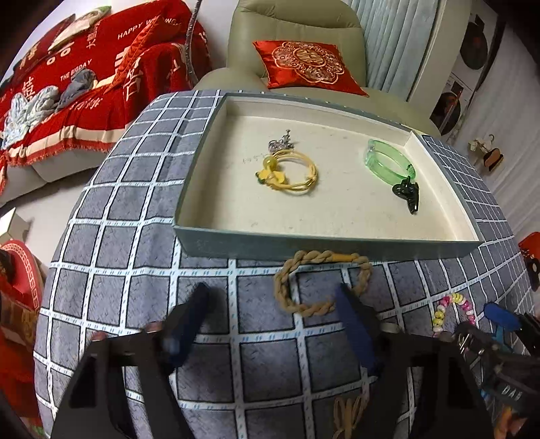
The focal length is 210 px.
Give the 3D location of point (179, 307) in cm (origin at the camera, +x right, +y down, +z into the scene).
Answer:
(-4.4, 3.6, 8.6)

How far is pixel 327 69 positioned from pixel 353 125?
0.65 metres

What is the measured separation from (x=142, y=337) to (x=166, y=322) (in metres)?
0.01

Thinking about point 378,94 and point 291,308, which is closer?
point 291,308

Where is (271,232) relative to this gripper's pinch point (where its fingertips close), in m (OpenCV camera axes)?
(0.000, -0.034, 0.019)

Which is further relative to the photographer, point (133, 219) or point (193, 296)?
point (133, 219)

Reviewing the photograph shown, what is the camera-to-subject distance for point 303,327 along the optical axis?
11.8cm

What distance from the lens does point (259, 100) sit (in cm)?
23.1

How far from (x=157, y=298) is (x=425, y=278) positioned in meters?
0.21

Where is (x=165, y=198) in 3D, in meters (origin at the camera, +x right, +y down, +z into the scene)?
(-0.091, -0.028, 0.160)

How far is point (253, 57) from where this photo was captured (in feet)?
2.38

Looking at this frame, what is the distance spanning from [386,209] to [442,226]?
0.09 m

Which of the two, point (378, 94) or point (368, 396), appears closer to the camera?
point (368, 396)

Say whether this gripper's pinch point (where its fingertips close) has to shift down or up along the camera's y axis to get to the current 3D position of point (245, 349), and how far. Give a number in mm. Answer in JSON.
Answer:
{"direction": "down", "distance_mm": 34}

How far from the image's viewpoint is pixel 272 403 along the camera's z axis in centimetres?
8.9

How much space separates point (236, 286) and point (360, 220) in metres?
0.11

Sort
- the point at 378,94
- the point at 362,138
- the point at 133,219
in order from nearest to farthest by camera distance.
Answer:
1. the point at 133,219
2. the point at 362,138
3. the point at 378,94

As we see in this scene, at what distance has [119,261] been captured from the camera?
124 millimetres

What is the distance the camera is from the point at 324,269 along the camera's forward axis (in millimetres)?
142

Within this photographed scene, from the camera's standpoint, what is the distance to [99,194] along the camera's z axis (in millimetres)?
148

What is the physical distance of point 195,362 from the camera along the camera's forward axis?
9.8cm

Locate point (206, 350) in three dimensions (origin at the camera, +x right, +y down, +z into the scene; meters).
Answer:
(-0.039, 0.069, 0.103)

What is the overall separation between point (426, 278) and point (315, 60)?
2.917 feet

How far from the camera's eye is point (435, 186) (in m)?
0.22

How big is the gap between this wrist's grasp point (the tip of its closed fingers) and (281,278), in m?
0.01

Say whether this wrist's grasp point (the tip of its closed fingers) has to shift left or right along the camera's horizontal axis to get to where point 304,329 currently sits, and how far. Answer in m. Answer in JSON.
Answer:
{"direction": "right", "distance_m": 0.020}

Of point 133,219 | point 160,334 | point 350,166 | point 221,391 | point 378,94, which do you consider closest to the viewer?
point 160,334
